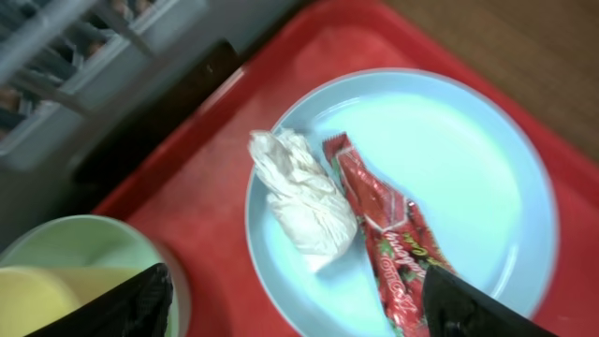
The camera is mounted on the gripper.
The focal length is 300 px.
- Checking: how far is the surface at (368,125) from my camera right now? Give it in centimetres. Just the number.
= 21.3
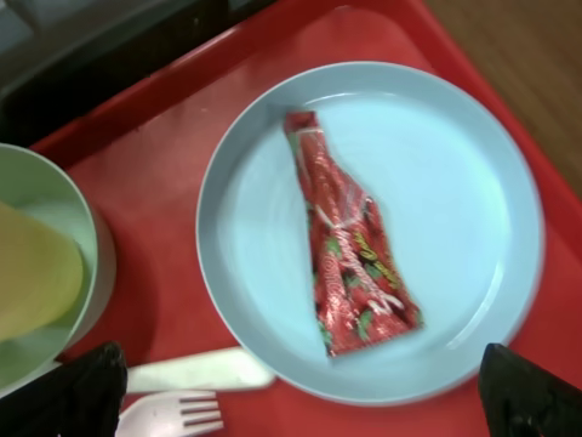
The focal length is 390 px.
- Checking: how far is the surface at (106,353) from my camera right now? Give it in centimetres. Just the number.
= 8.7
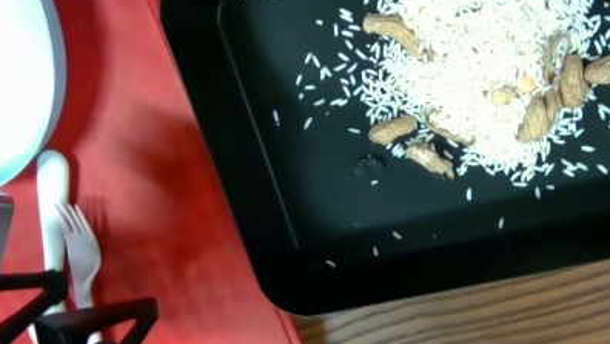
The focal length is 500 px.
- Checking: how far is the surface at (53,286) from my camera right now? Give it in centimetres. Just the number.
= 33.7
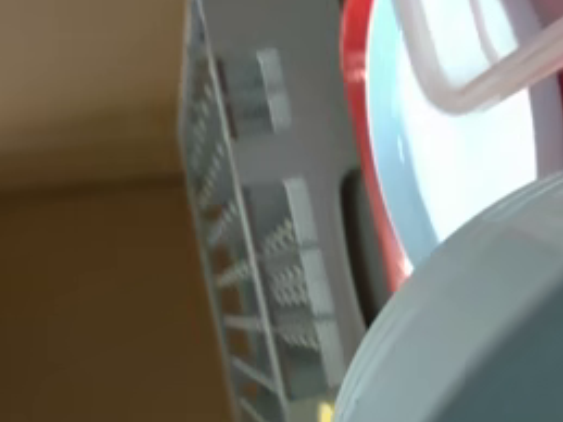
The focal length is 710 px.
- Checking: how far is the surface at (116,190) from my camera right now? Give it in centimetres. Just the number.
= 123.1
